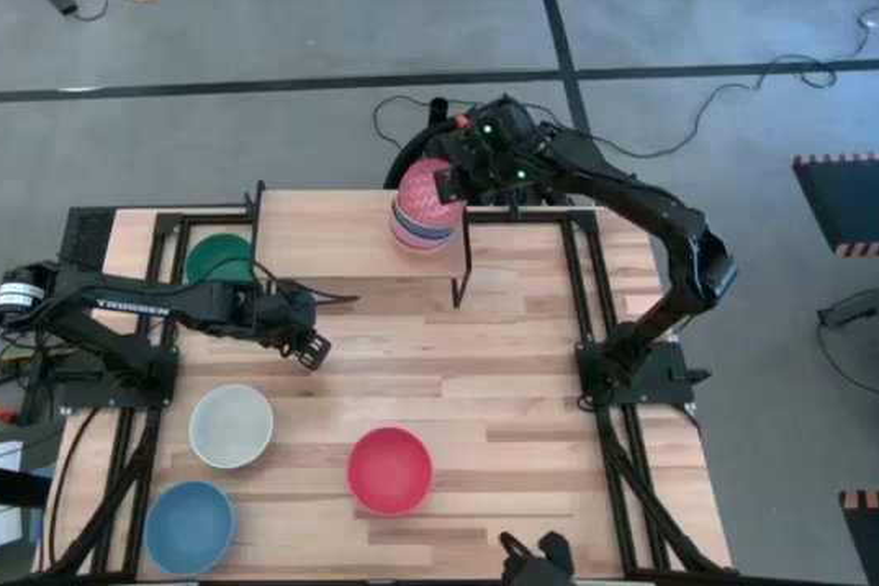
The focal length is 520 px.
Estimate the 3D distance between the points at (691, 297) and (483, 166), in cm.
35.0
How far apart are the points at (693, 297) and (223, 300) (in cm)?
63.2
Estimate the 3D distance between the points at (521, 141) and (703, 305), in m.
0.326
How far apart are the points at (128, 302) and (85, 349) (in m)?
0.209
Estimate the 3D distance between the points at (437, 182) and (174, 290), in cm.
42.7
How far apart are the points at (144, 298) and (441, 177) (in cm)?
46.8
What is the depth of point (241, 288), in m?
0.778
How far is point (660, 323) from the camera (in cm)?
79.6
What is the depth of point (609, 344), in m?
0.906
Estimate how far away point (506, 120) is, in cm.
73.5
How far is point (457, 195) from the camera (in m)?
0.826
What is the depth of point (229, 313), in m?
0.732
